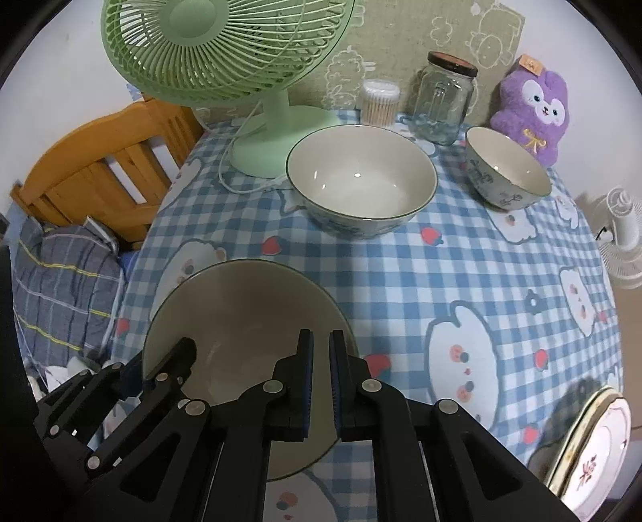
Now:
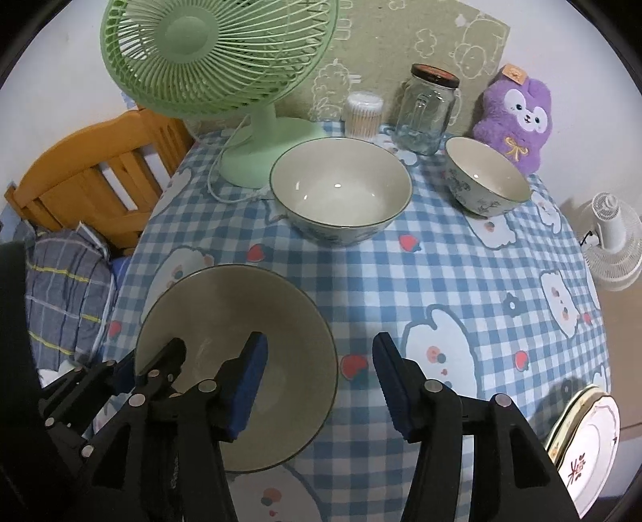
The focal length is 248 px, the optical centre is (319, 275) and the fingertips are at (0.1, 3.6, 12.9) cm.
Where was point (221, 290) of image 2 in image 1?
[234, 286]
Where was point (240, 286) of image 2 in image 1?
[255, 282]
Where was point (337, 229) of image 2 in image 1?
[359, 221]
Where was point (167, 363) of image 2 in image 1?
[176, 364]
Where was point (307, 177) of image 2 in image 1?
[325, 166]
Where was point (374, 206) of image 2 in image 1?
[396, 197]
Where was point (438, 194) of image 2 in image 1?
[458, 186]
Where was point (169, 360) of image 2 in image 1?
[178, 362]
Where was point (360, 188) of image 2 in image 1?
[381, 178]
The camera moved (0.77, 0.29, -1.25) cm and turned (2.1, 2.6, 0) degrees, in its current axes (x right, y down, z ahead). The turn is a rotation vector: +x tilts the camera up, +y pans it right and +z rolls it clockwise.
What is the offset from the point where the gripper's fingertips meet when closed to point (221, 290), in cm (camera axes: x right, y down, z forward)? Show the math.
Same point in image 1: (234, 286)
Lens distortion: small
Corrected for the turn = (234, 286) rotated by (-2.1, -2.6, 0) degrees = (221, 295)
Shift in y = 295 - 290 = 5 px, too small to triangulate
Depth by eye ≈ 16.0 cm
Right of the camera ≈ -6.7 cm
Down from the camera ≈ 1.0 cm
From the fingertips = (right, down, depth) - fingertips = (-6.7, 1.0, 16.0) - (0.1, 3.6, 12.9) = (-6.8, -2.6, 3.1) cm
Would the fingertips close on that exact spot? no
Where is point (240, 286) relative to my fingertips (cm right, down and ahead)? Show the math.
Same point in image 1: (255, 282)
Lens distortion: small
Corrected for the turn = (255, 282) rotated by (-2.1, -2.6, 0) degrees = (243, 291)
Shift in y = 291 - 286 = 5 px, too small to triangulate
Depth by eye ≈ 15.9 cm
Right of the camera = (x - centre x) · depth / focal length = (240 - 319) · 15.9 / 248 = -5.1 cm
Down from the camera = (y - centre y) · depth / focal length = (286 - 275) · 15.9 / 248 = 0.7 cm
From the fingertips = (right, down, depth) - fingertips = (-5.1, 0.7, 15.9) - (0.1, 3.6, 12.9) = (-5.2, -2.9, 3.0) cm
Would the fingertips close on that exact spot? no
